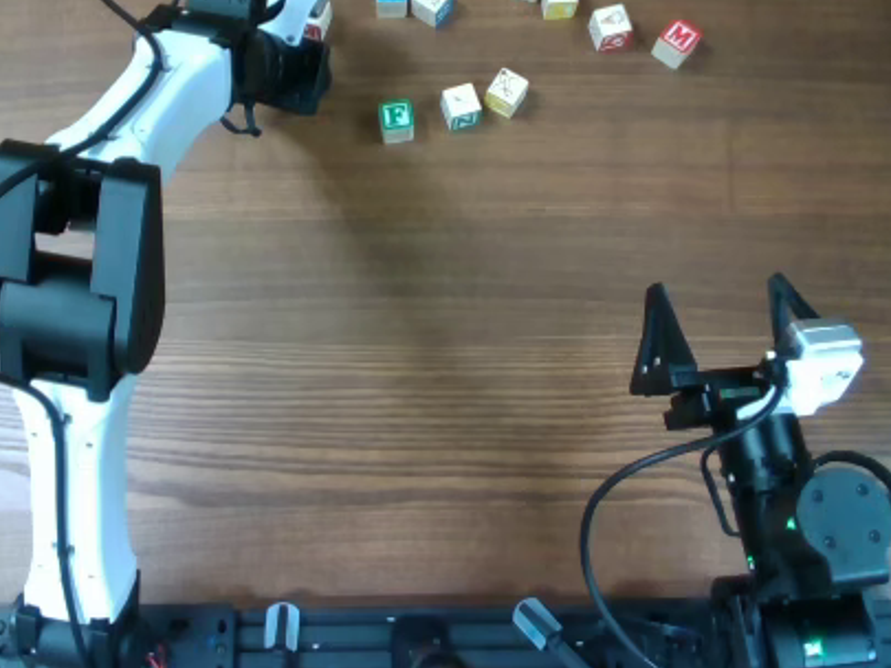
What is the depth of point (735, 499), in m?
0.682
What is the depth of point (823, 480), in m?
0.593
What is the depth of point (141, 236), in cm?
54.3
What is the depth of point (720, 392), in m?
0.671
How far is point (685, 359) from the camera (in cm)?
67.8
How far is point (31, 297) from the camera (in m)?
0.560
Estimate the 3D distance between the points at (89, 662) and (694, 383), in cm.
45.3
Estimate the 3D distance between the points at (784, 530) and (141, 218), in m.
0.422
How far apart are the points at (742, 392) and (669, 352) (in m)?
0.054
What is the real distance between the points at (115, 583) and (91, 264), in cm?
23.7
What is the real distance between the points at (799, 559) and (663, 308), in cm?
18.6
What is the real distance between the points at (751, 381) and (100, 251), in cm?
43.3
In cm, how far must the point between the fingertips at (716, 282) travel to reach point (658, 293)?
5.3
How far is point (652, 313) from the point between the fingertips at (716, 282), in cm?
5.7
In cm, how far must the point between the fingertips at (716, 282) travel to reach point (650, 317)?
5.9
